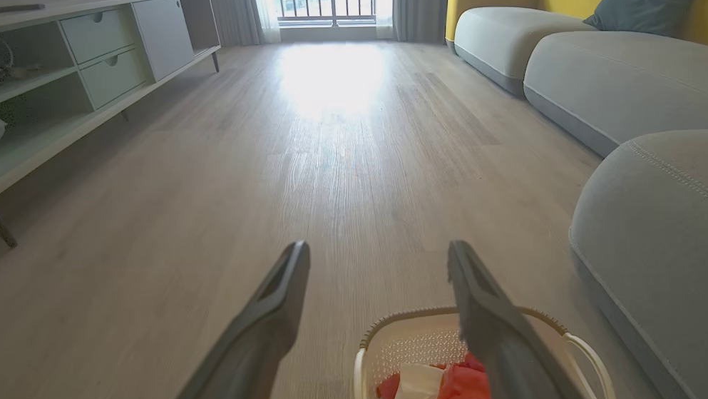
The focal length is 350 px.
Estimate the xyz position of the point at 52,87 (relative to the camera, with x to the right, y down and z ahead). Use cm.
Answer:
(-91.7, -34.1, 112.8)

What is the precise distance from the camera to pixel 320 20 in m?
3.306

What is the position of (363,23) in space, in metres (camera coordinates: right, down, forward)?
(0.088, -1.650, 3.310)

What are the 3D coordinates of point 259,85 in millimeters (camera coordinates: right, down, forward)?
(-534, -653, 2075)

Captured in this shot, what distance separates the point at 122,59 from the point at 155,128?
31.1 centimetres

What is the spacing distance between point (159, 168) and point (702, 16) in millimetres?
2062

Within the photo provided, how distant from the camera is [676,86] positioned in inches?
32.18

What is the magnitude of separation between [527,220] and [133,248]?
99.2cm

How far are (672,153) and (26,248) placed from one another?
1.376 m

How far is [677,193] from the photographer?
16.86 inches

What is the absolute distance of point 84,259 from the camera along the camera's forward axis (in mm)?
867

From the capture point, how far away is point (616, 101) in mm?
1010

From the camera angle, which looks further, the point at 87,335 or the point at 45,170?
the point at 45,170

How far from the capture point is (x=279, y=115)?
1632mm

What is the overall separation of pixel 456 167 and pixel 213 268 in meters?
0.782

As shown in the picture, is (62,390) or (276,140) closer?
(62,390)

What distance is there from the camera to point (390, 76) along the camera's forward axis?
2.143 meters

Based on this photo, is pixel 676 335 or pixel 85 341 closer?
pixel 676 335

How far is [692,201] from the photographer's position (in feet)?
1.335

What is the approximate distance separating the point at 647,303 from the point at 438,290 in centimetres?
36.3

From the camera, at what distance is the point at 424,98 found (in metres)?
1.764

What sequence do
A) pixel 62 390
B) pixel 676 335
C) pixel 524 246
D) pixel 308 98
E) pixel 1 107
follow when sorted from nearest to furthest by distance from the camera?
1. pixel 676 335
2. pixel 62 390
3. pixel 524 246
4. pixel 1 107
5. pixel 308 98

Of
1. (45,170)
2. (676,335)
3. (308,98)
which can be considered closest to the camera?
(676,335)
